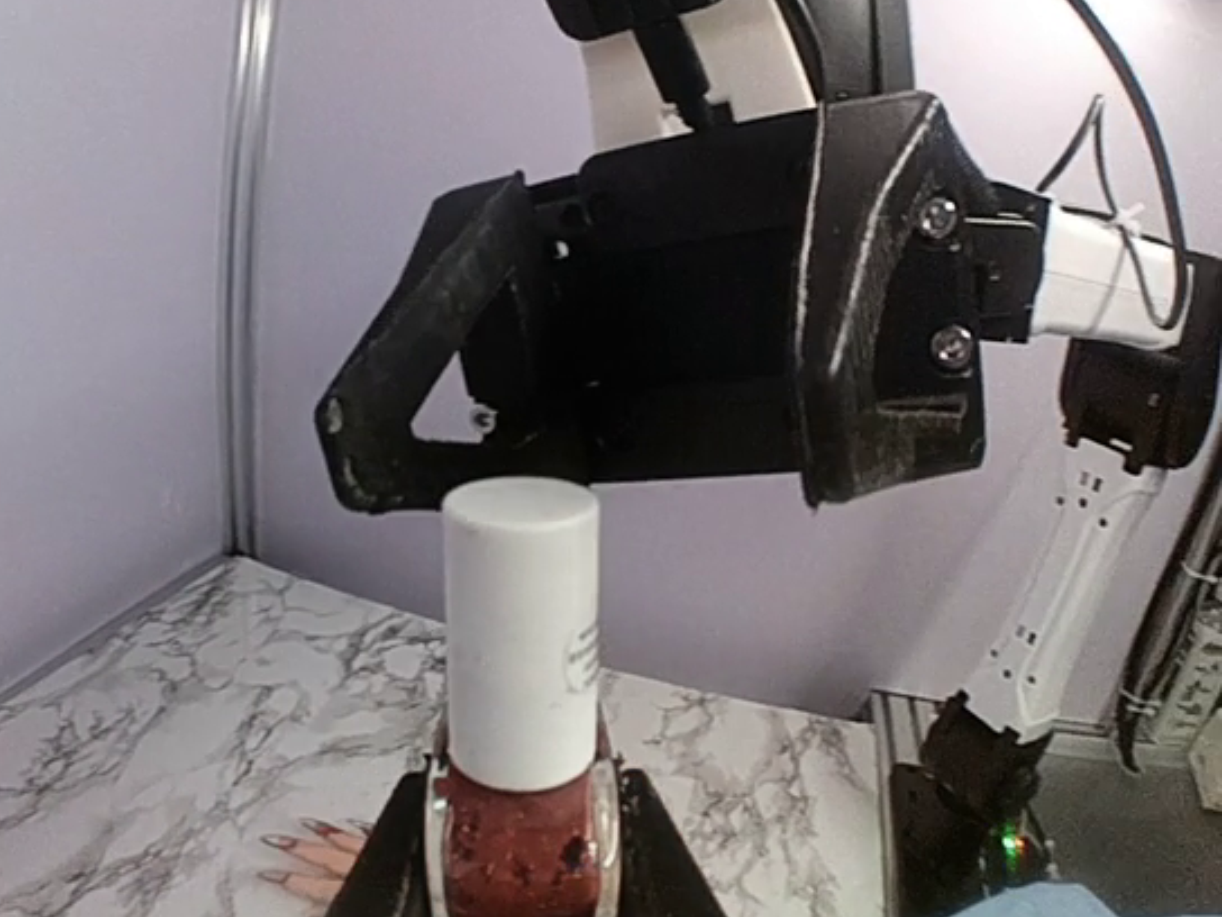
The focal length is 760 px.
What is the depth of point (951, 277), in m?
0.106
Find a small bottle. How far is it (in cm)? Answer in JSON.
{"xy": [520, 821], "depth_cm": 7.0}
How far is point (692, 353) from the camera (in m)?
0.146
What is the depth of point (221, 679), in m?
0.608
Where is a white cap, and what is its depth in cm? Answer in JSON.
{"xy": [520, 536], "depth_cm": 6.7}
